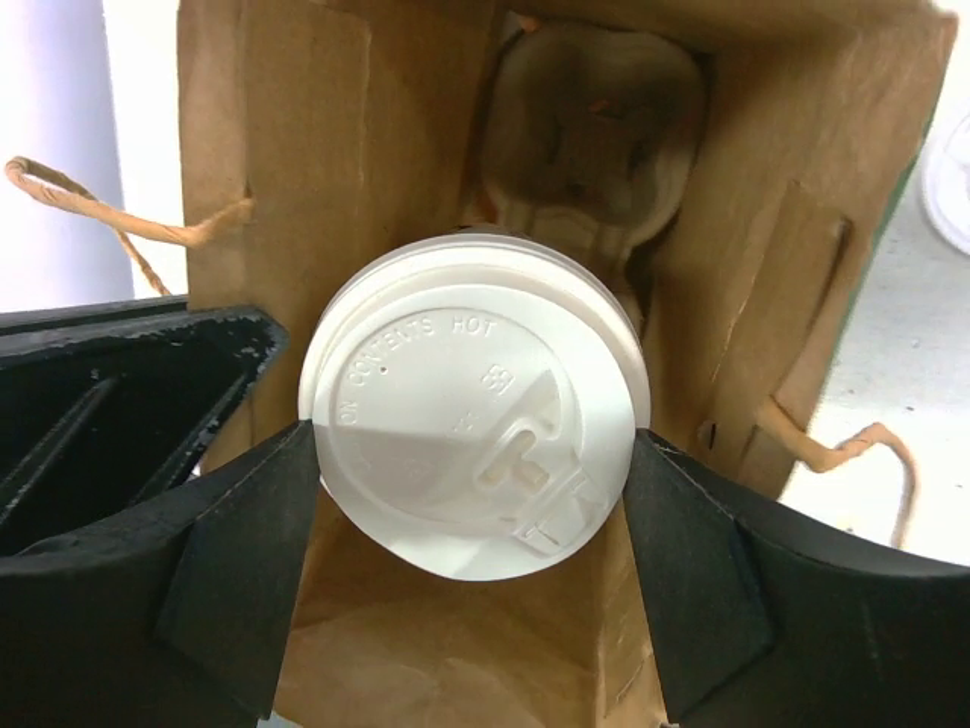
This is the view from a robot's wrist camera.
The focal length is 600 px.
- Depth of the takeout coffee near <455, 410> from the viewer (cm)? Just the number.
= 14.0
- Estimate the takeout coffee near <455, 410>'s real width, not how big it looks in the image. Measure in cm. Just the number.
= 7.9
